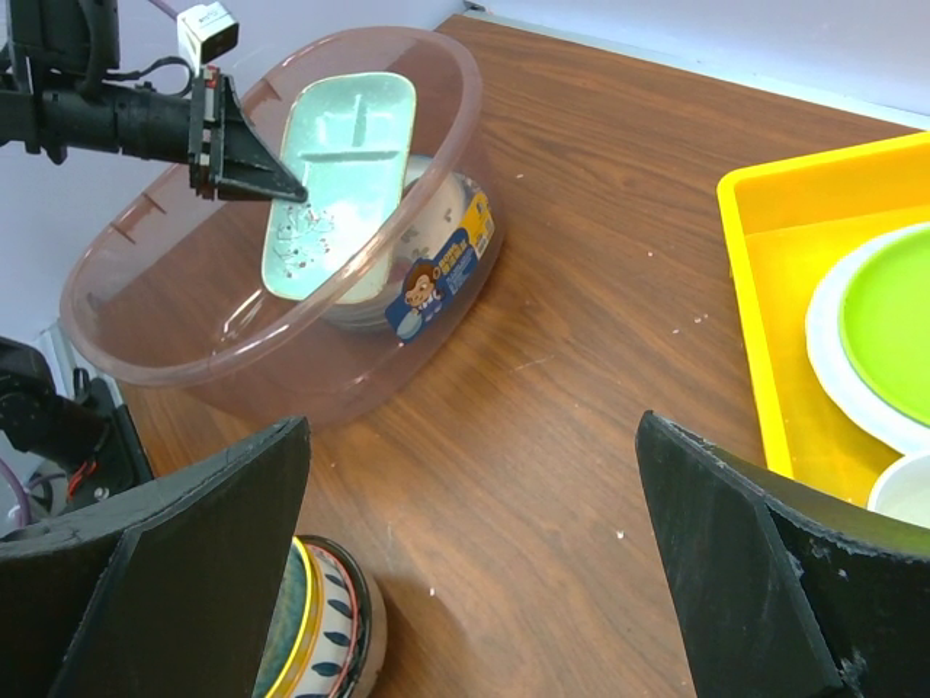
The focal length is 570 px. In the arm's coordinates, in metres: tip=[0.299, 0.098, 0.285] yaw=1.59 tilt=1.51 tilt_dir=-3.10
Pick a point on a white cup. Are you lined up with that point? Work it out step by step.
White cup: at (898, 495)
Where the gripper would land, going straight down: (627, 627)
Offset right in the image ≈ 0.144 m
Offset up in the image ≈ 0.030 m
Image right, in the arm's axes = (cos(yaw), sin(yaw)) = (cos(1.59), sin(1.59)) = (-0.019, 1.000)
Image up, in the arm's axes = (-sin(yaw), cos(yaw)) = (-1.000, -0.019)
Move = offset right × image right + offset up × image up = 0.144 × (-0.019, 1.000) + 0.030 × (-1.000, -0.019) = (-0.033, 0.143) m
New position = tip + move = (0.299, 0.098) + (-0.033, 0.143) = (0.266, 0.241) m
Length of the move = √((-0.033)² + 0.143²) = 0.147 m
Lined up (within 0.02 m)? 0.147 ≥ 0.02, so no
